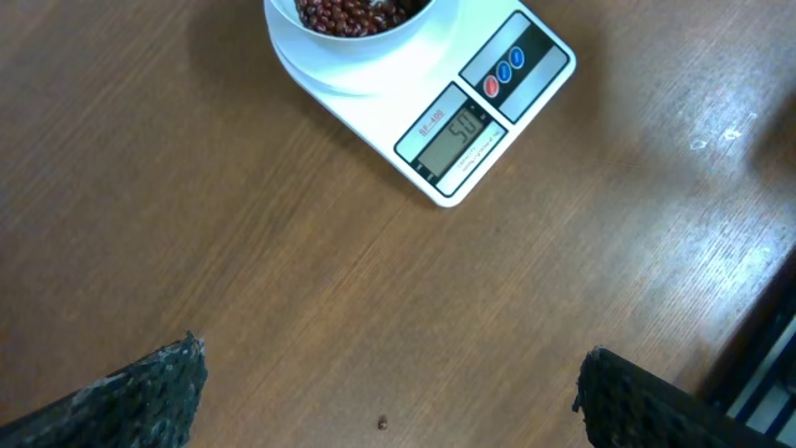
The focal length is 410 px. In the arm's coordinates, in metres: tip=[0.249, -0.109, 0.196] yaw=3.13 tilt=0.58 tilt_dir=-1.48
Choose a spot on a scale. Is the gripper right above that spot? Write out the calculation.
Scale: at (438, 98)
Where the gripper would land: (415, 302)
Error right in the picture ≈ 0.016 m
Error up in the picture ≈ 0.147 m
Picture right, in the arm's axes = (cos(yaw), sin(yaw)) = (cos(3.13), sin(3.13)) = (-1.000, 0.012)
Picture up, in the arm's axes = (-sin(yaw), cos(yaw)) = (-0.012, -1.000)
Move = error right × picture right + error up × picture up = 0.016 × (-1.000, 0.012) + 0.147 × (-0.012, -1.000) = (-0.018, -0.147) m
New position = tip + move = (0.249, -0.109) + (-0.018, -0.147) = (0.231, -0.256) m
Length of the move = √((-0.018)² + (-0.147)²) = 0.148 m
Lined up (within 0.02 m)? 0.148 ≥ 0.02, so no
